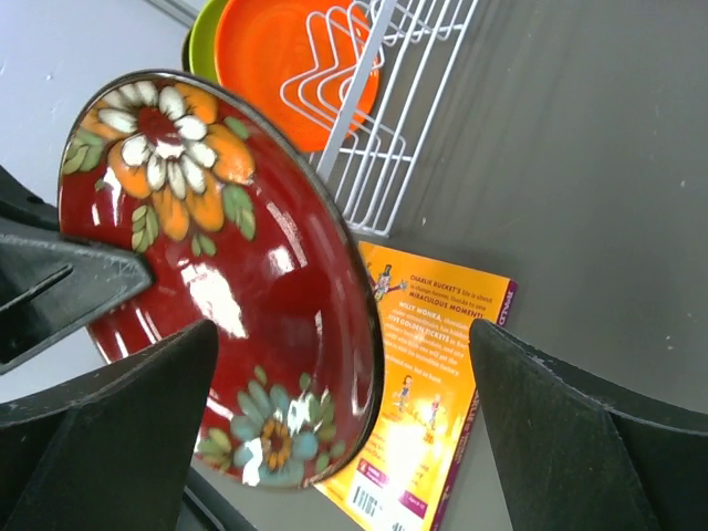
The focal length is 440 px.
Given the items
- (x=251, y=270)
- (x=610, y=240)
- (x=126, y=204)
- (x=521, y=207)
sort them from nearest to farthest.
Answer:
(x=251, y=270)
(x=126, y=204)
(x=610, y=240)
(x=521, y=207)

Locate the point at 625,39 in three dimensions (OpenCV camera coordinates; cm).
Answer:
(17.0, -14.4, 26.8)

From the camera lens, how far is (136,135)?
0.497 feet

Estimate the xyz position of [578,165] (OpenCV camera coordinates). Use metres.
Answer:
(0.141, -0.066, 0.271)

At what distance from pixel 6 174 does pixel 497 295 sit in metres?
0.280

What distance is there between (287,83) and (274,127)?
0.989 ft

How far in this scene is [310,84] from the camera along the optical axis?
0.391 metres

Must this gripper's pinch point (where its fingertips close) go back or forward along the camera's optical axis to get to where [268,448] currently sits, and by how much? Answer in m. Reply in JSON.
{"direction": "forward", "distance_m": 0.019}

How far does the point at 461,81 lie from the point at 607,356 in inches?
9.37

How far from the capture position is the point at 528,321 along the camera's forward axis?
0.890ft

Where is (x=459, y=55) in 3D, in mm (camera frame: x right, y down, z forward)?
(88, -178, 359)

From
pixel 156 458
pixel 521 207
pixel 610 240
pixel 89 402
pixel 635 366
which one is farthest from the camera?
pixel 521 207

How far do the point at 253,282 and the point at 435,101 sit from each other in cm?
27.7

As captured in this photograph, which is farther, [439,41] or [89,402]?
[439,41]

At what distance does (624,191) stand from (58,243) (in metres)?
0.291

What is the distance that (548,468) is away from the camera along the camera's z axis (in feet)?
0.299

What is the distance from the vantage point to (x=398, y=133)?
0.381m

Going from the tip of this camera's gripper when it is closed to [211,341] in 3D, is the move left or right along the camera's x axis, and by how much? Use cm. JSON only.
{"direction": "left", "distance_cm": 4.3}

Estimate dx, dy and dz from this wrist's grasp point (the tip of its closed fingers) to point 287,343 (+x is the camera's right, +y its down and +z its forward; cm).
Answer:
(-2.0, 0.6, 0.4)

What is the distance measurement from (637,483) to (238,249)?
0.412 ft

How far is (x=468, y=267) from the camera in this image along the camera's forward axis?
1.014 ft

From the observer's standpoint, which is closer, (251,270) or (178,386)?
(178,386)

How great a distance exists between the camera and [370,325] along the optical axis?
118 mm

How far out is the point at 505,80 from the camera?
32.3cm

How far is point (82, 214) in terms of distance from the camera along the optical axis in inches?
7.02

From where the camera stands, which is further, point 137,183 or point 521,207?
point 521,207

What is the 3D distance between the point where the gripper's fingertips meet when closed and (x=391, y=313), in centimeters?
18.3
